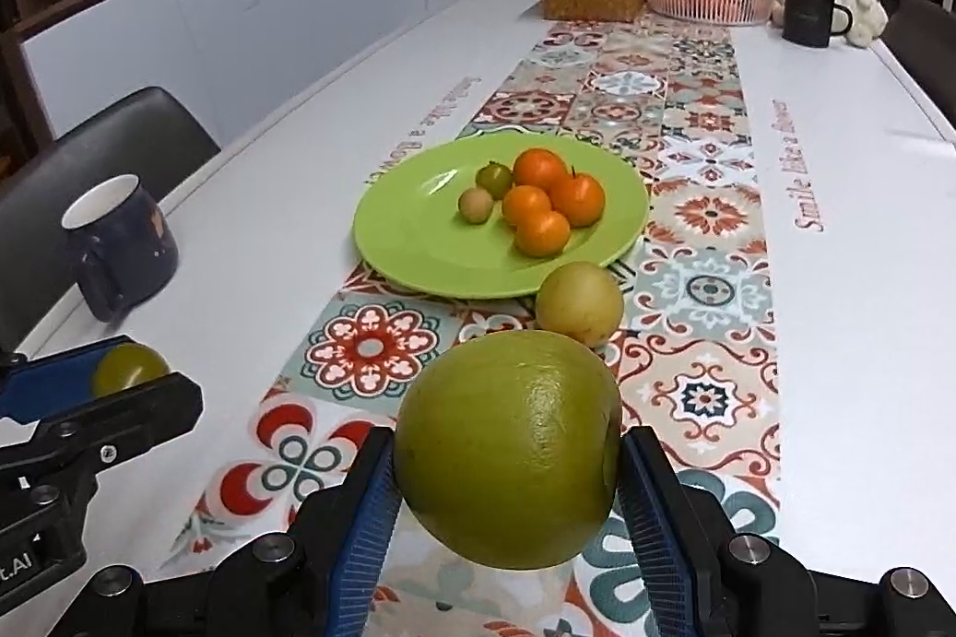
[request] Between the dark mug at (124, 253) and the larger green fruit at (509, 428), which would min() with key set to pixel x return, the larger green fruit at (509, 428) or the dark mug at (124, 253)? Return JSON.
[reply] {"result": "the dark mug"}
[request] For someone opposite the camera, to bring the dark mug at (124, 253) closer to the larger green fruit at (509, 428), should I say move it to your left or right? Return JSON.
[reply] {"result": "left"}
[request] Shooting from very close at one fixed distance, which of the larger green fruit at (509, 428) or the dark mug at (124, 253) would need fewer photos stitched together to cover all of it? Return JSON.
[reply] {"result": "the larger green fruit"}
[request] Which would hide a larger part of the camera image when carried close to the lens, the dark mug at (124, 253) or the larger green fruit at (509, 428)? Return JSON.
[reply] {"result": "the dark mug"}
